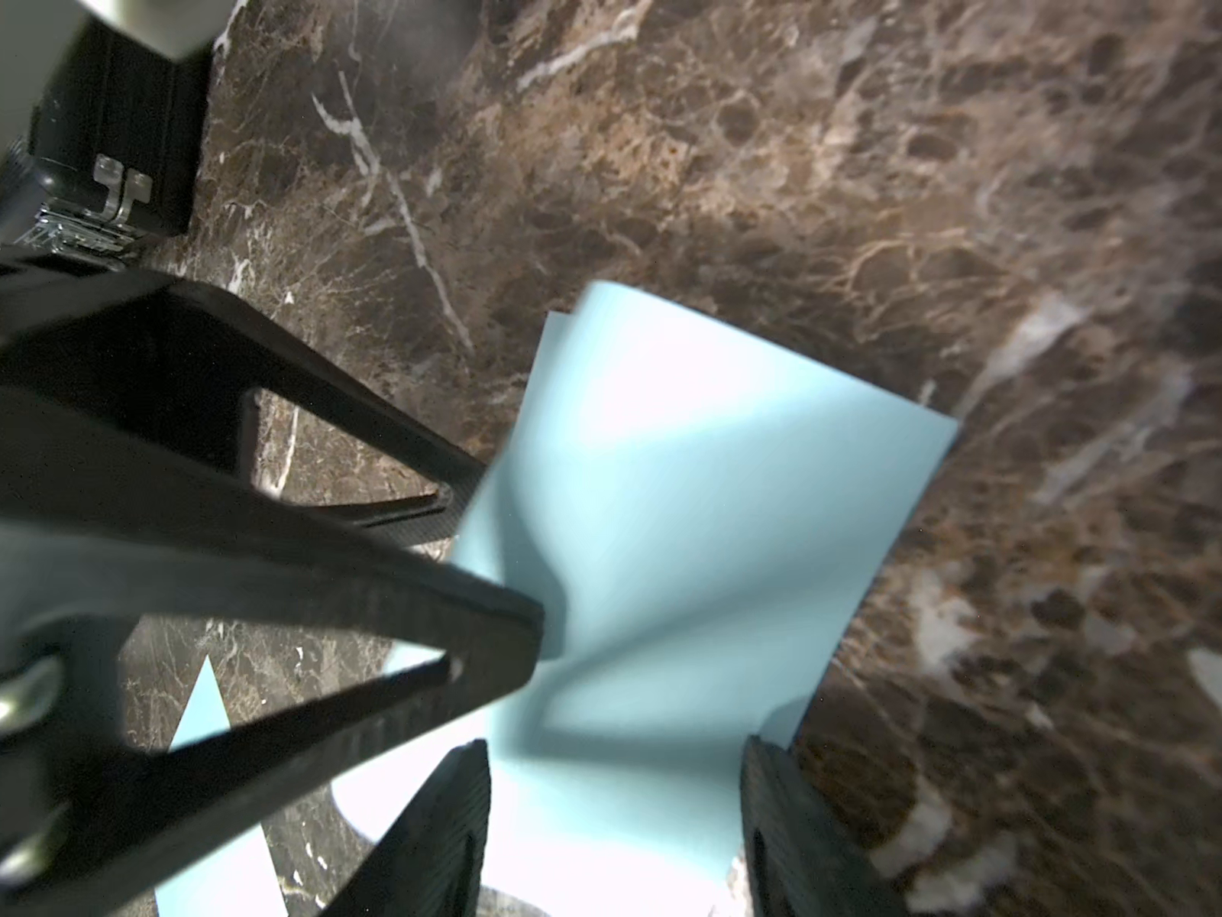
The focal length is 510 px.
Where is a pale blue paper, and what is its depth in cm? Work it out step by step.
Location: (704, 485)
Endpoints: (458, 535), (810, 697)
Span in the image = √((810 - 458)² + (697 - 535)²) = 387 px
True span ≈ 7.9 cm
Distance = focal length · true span / span in the image = 510 · 7.9 / 387 = 10.4 cm
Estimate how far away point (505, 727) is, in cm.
11.3
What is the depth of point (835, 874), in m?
0.06
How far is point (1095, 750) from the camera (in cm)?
7.4
